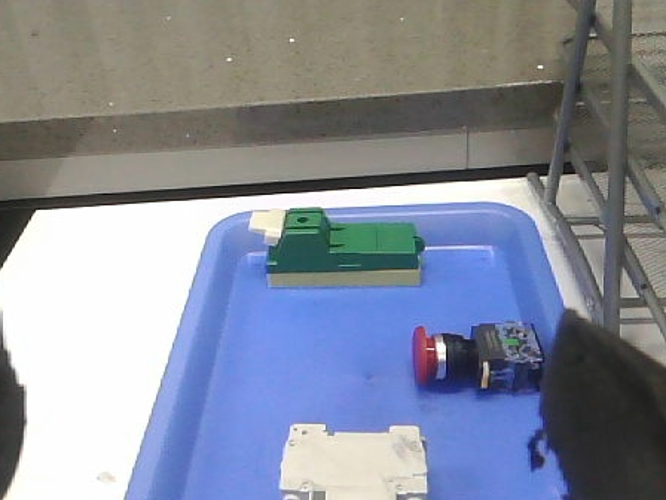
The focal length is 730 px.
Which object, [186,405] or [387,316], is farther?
[387,316]

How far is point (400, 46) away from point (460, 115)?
4.73 inches

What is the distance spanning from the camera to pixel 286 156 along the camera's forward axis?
0.68 meters

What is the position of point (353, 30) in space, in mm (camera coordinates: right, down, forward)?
(22, -234, 766)

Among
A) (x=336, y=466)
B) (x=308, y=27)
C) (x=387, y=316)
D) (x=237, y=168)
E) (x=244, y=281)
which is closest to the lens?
(x=336, y=466)

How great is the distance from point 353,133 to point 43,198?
31.1 centimetres

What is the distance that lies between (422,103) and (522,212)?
0.13m

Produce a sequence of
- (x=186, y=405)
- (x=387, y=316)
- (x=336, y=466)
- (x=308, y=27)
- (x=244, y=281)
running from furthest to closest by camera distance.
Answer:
1. (x=308, y=27)
2. (x=244, y=281)
3. (x=387, y=316)
4. (x=186, y=405)
5. (x=336, y=466)

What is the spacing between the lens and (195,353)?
48.9 centimetres

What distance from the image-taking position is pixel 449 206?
1.959 ft

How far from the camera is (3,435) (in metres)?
0.09

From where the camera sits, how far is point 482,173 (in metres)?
0.69

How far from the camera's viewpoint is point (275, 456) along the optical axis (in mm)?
445

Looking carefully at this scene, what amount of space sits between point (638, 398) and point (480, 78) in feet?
1.94

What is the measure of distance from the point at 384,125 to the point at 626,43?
0.27 metres

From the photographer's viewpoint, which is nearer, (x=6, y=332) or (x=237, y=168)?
(x=6, y=332)

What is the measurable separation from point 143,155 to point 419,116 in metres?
0.26

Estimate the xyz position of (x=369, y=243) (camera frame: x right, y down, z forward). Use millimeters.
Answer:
(28, -5, 558)

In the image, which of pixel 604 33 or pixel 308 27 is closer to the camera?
pixel 604 33

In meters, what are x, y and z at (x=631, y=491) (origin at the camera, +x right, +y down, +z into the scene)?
(0.032, 0.026, 0.085)

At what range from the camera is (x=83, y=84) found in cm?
70.1

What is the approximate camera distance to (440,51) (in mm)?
701

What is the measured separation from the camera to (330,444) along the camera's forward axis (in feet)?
1.33
